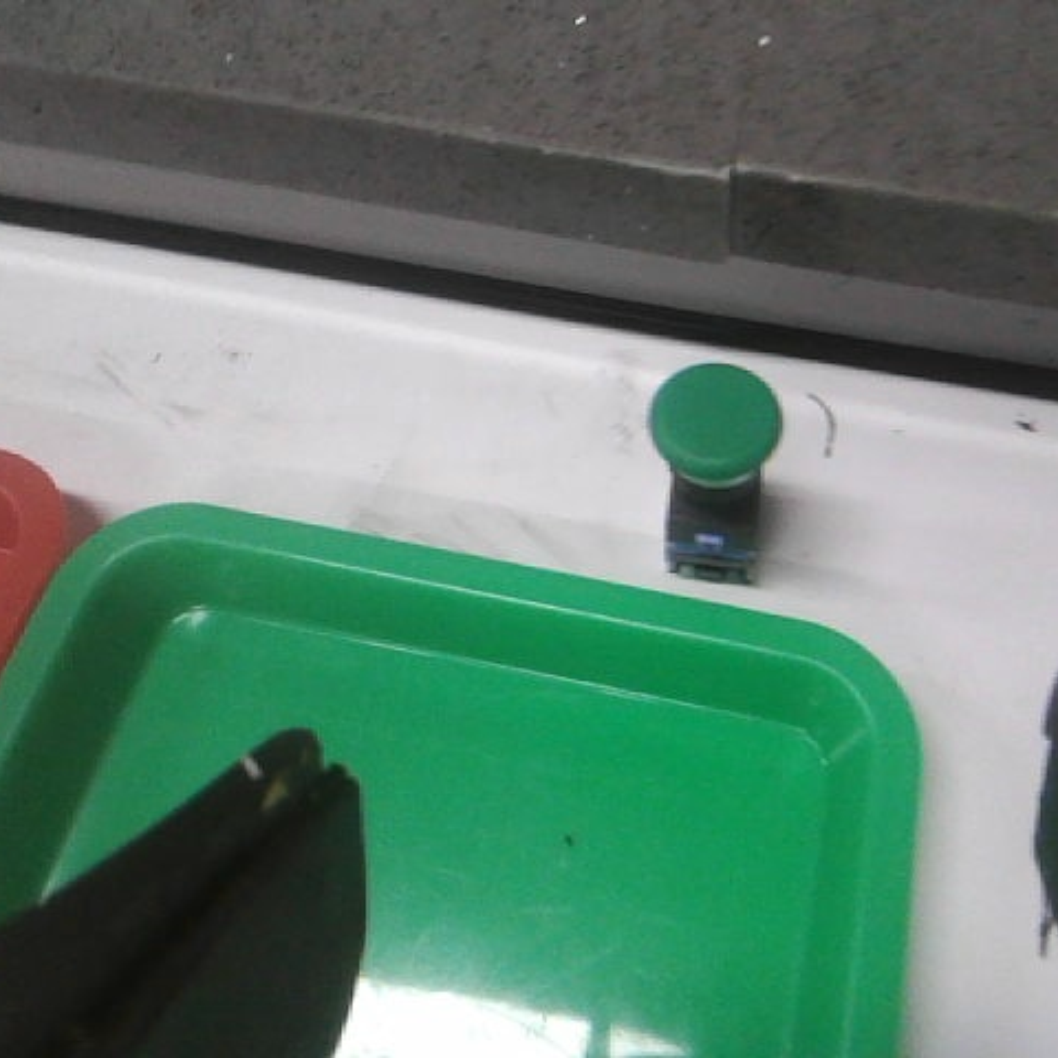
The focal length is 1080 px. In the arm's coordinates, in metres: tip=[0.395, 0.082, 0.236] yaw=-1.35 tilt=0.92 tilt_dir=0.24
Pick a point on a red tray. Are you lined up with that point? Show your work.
Red tray: at (18, 505)
Going straight down, the gripper lands at: (722, 1033)
Gap right in the image ≈ -0.215 m
Gap up in the image ≈ 0.150 m
Image right, in the arm's axes = (cos(yaw), sin(yaw)) = (cos(-1.35), sin(-1.35)) = (0.219, -0.976)
Image up, in the arm's axes = (-sin(yaw), cos(yaw)) = (0.976, 0.219)
Move = gap right × image right + gap up × image up = -0.215 × (0.219, -0.976) + 0.150 × (0.976, 0.219) = (0.099, 0.243) m
Target = tip + move = (0.395, 0.082) + (0.099, 0.243) = (0.494, 0.325) m
Distance to move = √(0.099² + 0.243²) = 0.262 m
Lined up (within 0.02 m)? 0.262 ≥ 0.02, so no
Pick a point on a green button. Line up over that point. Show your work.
Green button: at (713, 419)
Going straight down, the gripper lands at: (722, 1033)
Gap right in the image ≈ 0.004 m
Gap up in the image ≈ 0.145 m
Image right, in the arm's axes = (cos(yaw), sin(yaw)) = (cos(-1.35), sin(-1.35)) = (0.219, -0.976)
Image up, in the arm's axes = (-sin(yaw), cos(yaw)) = (0.976, 0.219)
Move = gap right × image right + gap up × image up = 0.004 × (0.219, -0.976) + 0.145 × (0.976, 0.219) = (0.142, 0.028) m
Target = tip + move = (0.395, 0.082) + (0.142, 0.028) = (0.537, 0.110) m
Distance to move = √(0.142² + 0.028²) = 0.145 m
Already lined up (within 0.02 m)? 0.145 ≥ 0.02, so no
